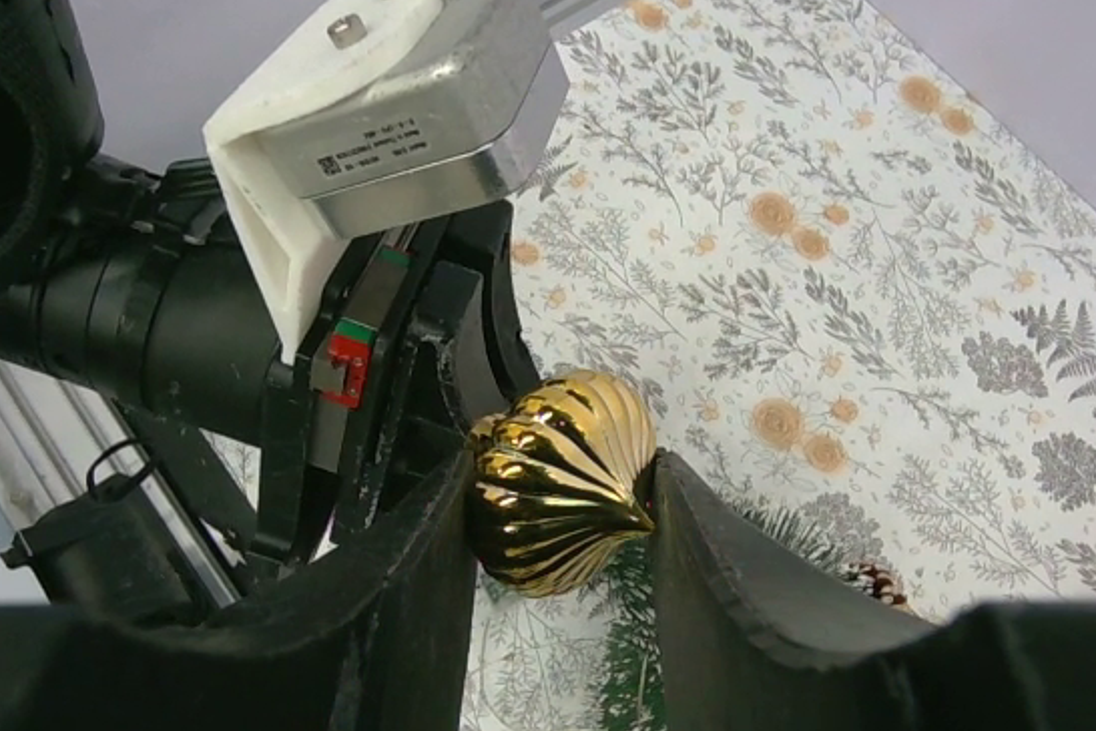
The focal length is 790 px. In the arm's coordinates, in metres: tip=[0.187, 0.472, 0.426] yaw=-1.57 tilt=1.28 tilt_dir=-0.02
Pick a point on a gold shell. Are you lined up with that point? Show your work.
Gold shell: pixel (563, 462)
Going straight down, the gripper lands at: (558, 474)
Offset right in the image ≈ 0.000 m
Offset up in the image ≈ -0.002 m
Image right, in the arm's axes = (cos(yaw), sin(yaw)) = (cos(-1.57), sin(-1.57)) = (0.001, -1.000)
Image up, in the arm's axes = (-sin(yaw), cos(yaw)) = (1.000, 0.001)
Move = offset right × image right + offset up × image up = 0.000 × (0.001, -1.000) + (-0.002) × (1.000, 0.001) = (-0.002, 0.000) m
Target = tip + move = (0.187, 0.472) + (-0.002, 0.000) = (0.185, 0.472) m
Length of the move = √((-0.002)² + 0.000²) = 0.002 m
Lined up (within 0.02 m)? 0.002 < 0.02, so yes
